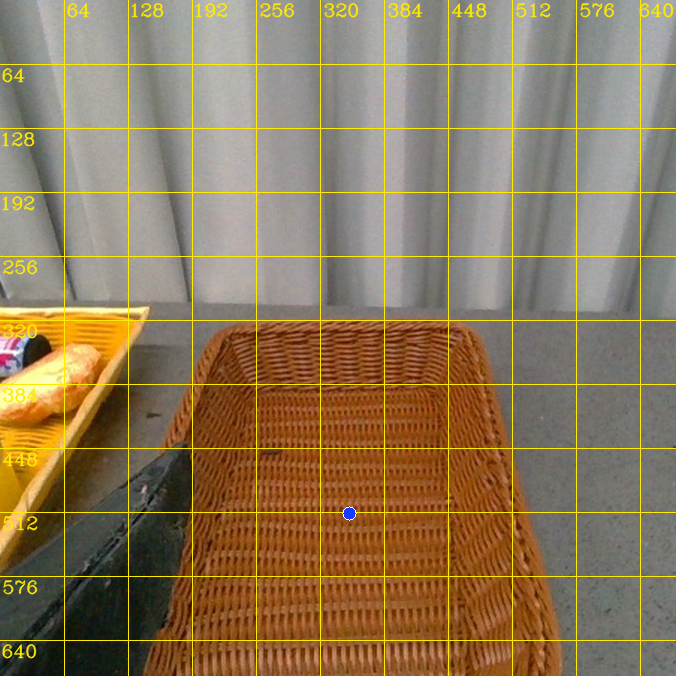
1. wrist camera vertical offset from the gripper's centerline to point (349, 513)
26.6 cm down
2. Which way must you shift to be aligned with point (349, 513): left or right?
Left
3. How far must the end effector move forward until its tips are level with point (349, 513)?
22.9 cm
